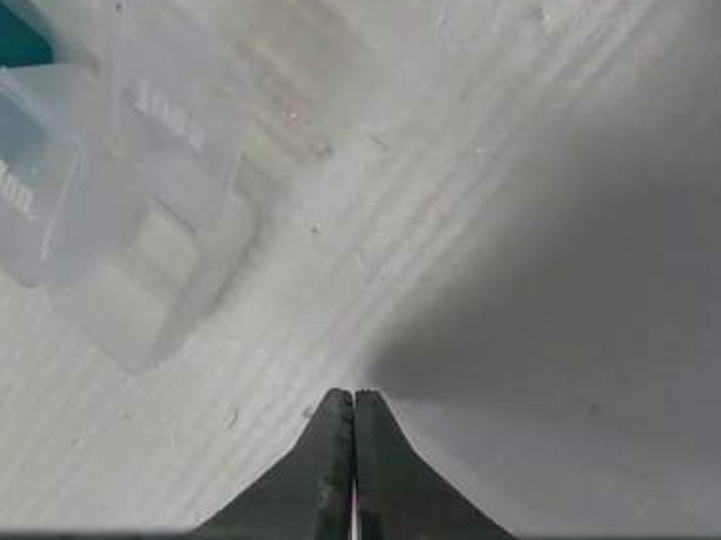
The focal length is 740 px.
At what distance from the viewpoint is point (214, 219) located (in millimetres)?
157

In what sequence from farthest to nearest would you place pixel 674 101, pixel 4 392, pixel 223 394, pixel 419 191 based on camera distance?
1. pixel 4 392
2. pixel 223 394
3. pixel 419 191
4. pixel 674 101

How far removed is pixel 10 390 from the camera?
206mm

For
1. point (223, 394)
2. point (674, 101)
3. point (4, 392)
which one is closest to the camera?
point (674, 101)

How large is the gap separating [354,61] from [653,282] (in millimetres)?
64

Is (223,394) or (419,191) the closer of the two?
(419,191)

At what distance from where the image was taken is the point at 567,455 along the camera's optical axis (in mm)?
141

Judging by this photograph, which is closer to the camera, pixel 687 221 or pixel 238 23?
pixel 687 221

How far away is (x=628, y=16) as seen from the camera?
0.373 feet

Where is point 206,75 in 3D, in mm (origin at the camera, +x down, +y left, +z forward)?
(-38, 30, 147)

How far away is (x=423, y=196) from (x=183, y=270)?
6.0 centimetres

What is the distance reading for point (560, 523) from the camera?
0.481 ft

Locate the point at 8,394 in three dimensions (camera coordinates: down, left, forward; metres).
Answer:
(0.035, 0.100, 0.207)

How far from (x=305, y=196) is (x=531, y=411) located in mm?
61

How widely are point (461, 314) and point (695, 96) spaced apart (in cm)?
5.5

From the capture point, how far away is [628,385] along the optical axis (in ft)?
0.43

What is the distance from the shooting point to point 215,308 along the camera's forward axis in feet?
0.54

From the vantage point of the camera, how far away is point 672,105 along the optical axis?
0.377 ft

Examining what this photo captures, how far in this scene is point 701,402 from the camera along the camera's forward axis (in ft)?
0.42

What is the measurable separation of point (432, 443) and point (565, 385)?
3.2 centimetres

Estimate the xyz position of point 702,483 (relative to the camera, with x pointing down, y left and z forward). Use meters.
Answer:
(0.039, -0.062, 0.132)

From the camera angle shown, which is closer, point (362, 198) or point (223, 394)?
point (362, 198)
